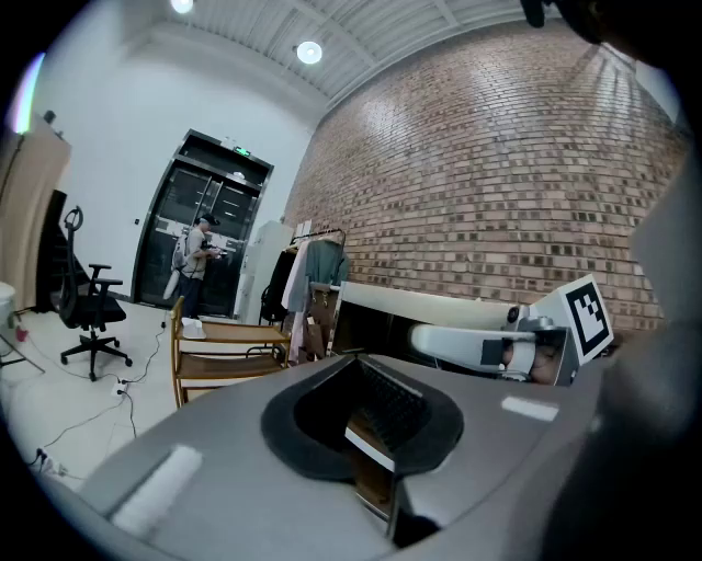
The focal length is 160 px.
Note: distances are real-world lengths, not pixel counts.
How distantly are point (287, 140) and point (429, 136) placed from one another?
3511 mm

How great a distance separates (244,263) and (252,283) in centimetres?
33.4

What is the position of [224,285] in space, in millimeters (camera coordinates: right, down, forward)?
(-2490, 174, 2798)

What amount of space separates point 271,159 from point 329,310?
3812 millimetres

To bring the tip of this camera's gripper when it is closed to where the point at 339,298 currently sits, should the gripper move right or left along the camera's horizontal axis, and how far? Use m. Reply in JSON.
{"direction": "left", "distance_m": 0.057}

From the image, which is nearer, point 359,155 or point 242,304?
point 359,155

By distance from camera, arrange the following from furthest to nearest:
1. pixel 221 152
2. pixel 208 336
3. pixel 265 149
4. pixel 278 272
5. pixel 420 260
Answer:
pixel 265 149 → pixel 221 152 → pixel 278 272 → pixel 420 260 → pixel 208 336

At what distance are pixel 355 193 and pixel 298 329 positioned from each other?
1.425 meters

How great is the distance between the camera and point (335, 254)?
131.4 cm

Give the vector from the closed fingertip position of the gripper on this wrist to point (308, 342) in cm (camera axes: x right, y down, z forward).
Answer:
(-22.5, 28.5, 69.3)

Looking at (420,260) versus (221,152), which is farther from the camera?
(221,152)

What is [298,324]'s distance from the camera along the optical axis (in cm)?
124.0

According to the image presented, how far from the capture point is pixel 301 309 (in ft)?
3.473

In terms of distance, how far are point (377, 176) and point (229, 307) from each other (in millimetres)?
3443

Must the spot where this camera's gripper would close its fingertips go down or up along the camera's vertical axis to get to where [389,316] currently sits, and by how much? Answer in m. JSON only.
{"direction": "down", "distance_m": 0.190}

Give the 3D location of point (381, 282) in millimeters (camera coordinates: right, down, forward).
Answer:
(220, 40, 1197)

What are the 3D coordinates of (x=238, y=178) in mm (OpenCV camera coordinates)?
(-2208, -1944, 2606)

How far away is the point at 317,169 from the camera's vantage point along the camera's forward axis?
2548 mm

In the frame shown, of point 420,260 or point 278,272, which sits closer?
point 420,260

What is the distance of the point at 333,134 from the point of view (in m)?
2.492

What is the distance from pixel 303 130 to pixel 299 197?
89.36 inches

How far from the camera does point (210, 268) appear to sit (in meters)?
2.590

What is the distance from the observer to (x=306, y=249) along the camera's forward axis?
1.146 meters

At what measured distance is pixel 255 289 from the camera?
2.261m

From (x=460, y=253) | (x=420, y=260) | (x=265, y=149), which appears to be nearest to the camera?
(x=460, y=253)

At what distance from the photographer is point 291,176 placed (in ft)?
10.914

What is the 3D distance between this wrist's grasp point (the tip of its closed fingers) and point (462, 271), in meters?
0.933
